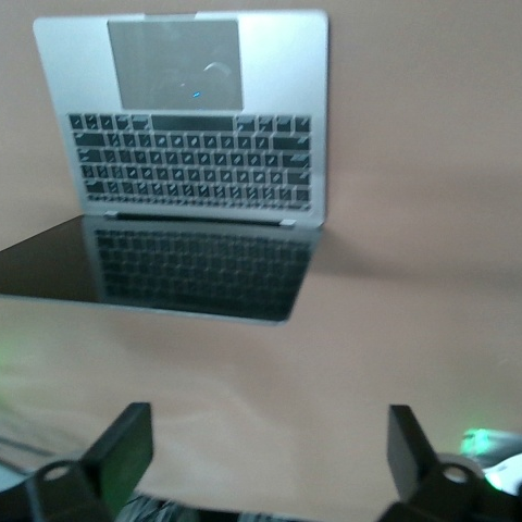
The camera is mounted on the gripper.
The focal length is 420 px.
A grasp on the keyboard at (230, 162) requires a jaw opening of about 9.8 cm.
